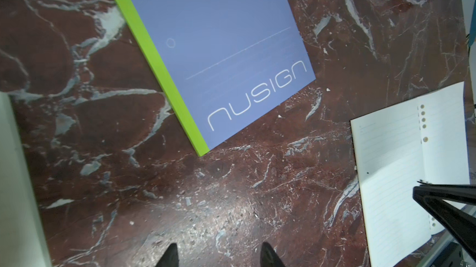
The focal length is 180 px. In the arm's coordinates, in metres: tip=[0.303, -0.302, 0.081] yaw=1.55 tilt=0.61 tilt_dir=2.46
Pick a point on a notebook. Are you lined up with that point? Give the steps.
Notebook: pixel (409, 137)
Going straight down, the gripper lands at: (188, 210)
Error right in the picture ≈ 0.327 m
Error up in the picture ≈ 0.062 m
Picture right, in the arm's axes = (cos(yaw), sin(yaw)) = (cos(1.55), sin(1.55)) = (0.021, 1.000)
Picture up, in the arm's axes = (-sin(yaw), cos(yaw)) = (-1.000, 0.021)
Move = error right × picture right + error up × picture up = 0.327 × (0.021, 1.000) + 0.062 × (-1.000, 0.021) = (-0.055, 0.328) m
Target = tip + move = (0.303, -0.302) + (-0.055, 0.328) = (0.248, 0.026) m
Distance to move = √((-0.055)² + 0.328²) = 0.333 m
Lined up (within 0.02 m)? 0.333 ≥ 0.02, so no
